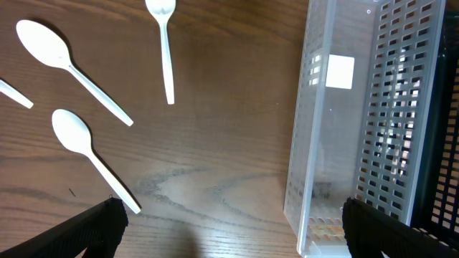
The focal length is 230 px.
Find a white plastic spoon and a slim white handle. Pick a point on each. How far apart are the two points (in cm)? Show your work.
White plastic spoon: pixel (8, 90), depth ≈ 28.4 cm
Slim white handle: pixel (97, 93), depth ≈ 29.7 cm
Difference across the image ≈ 10.3 cm
Depth difference = 29.7 - 28.4 = 1.3 cm
Total distance = √(difference across the image² + depth difference²) = √(10.3² + 1.3²) = 10.4 cm
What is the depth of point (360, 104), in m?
0.340
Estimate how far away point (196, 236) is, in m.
0.328
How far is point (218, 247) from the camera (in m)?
0.333
